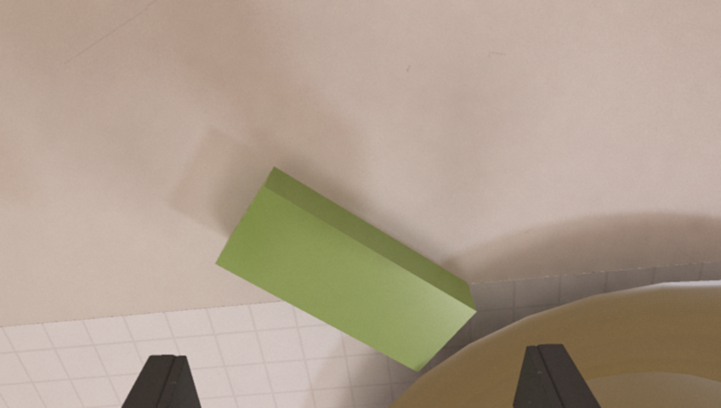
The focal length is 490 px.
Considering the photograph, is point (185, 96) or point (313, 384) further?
point (313, 384)

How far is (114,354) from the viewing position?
0.608ft

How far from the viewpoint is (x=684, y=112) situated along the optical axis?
0.142 m

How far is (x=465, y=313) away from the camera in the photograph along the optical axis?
0.507 feet

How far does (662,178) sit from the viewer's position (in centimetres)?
15.1

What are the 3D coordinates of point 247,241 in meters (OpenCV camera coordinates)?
(-0.034, 0.011, 0.145)

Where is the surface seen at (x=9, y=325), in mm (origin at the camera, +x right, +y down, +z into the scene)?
(-130, 45, 181)

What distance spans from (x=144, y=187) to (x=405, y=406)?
4.53 inches

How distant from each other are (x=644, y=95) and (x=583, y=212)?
0.128ft

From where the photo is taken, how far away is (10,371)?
0.190 m

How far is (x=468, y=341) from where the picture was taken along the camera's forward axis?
0.589 ft

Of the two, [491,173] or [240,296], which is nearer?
[491,173]

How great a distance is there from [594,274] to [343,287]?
87mm

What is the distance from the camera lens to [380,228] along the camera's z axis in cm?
16.0

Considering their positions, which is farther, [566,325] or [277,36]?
[566,325]

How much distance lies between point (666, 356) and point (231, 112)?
16.9 cm

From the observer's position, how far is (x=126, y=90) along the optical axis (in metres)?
0.142

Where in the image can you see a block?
[346,272]
